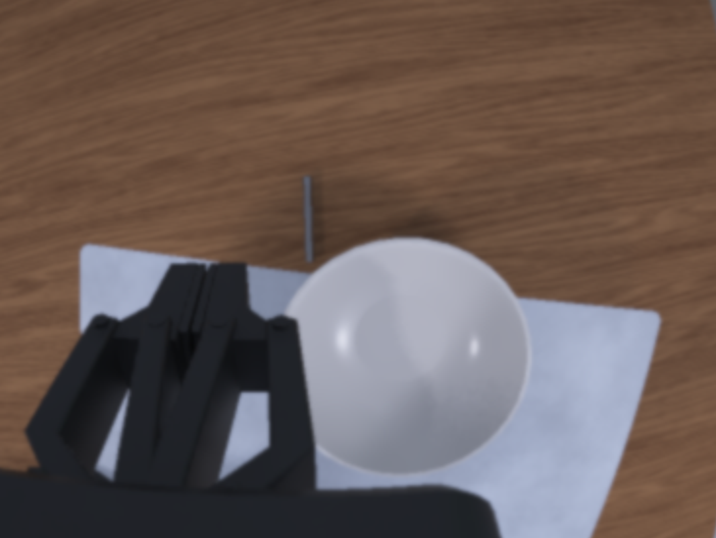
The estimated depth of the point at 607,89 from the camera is 0.41 m.
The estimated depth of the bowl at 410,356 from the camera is 0.46 m.
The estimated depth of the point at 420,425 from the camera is 0.45 m.
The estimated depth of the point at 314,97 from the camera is 0.42 m.
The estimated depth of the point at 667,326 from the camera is 0.45 m.
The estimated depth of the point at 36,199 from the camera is 0.44 m.
